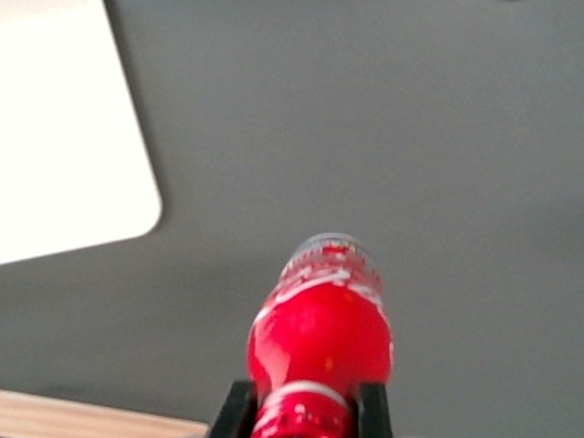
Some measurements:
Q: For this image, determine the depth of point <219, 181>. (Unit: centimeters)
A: The camera is 57.5cm from point <219, 181>.
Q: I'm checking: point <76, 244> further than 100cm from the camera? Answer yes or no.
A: No.
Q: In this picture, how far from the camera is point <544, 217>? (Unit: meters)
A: It's 0.561m away.
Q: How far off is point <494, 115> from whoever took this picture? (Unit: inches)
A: Close to 21.3in.
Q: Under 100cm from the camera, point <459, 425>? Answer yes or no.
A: Yes.
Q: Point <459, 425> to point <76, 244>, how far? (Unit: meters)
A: About 0.455m.
